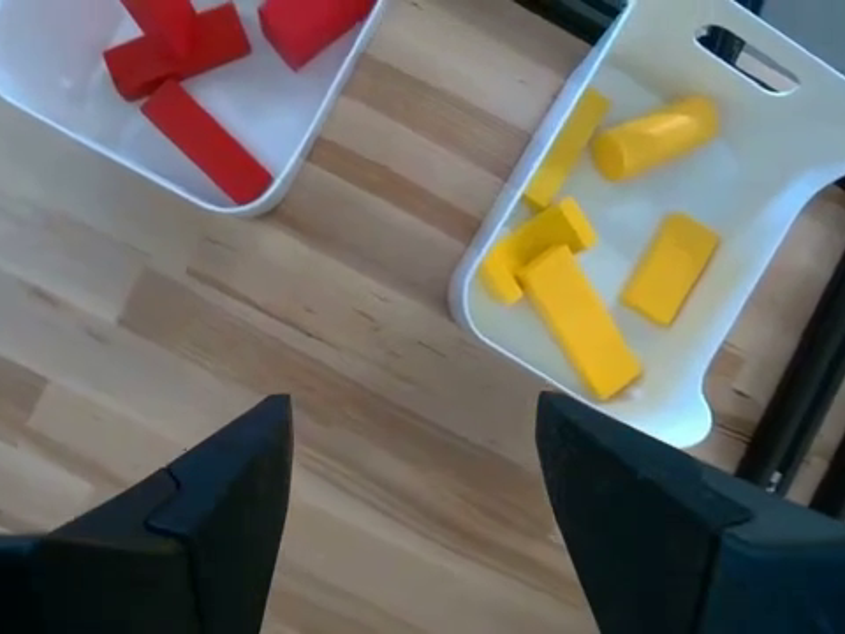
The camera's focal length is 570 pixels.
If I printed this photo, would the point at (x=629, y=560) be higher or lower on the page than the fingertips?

lower

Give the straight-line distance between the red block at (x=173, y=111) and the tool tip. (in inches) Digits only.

10.5

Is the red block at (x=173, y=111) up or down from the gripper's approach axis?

up

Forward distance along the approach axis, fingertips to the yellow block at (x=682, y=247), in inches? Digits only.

9.5

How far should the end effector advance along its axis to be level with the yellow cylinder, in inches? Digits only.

9.6

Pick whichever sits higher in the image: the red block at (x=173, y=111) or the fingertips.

the red block at (x=173, y=111)

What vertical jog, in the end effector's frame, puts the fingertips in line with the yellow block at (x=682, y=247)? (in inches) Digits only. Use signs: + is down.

1.0

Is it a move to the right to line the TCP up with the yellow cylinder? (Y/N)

Y

